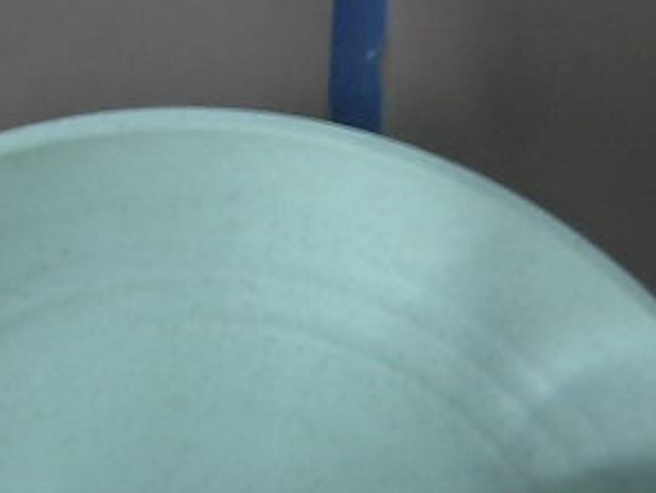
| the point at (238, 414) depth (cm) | 17.0 |
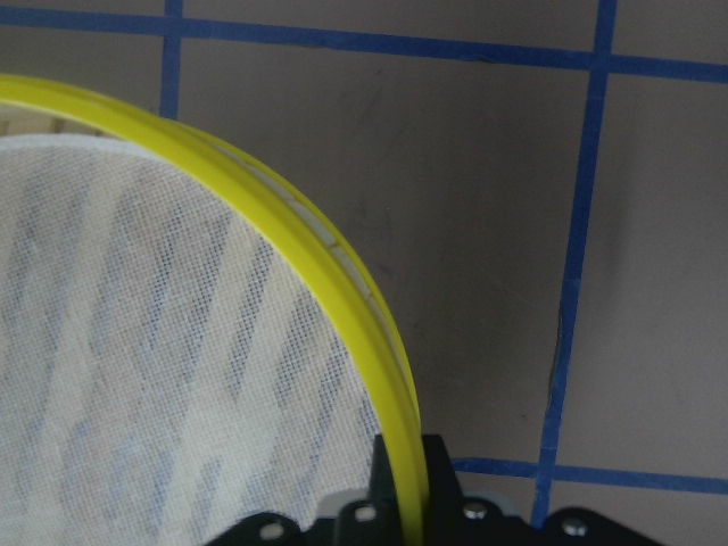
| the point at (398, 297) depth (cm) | 30.6 |
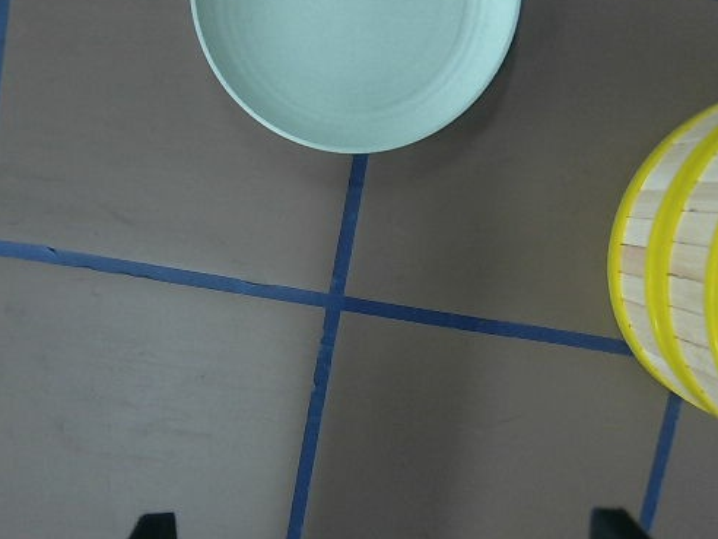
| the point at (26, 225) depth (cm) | 43.9 |
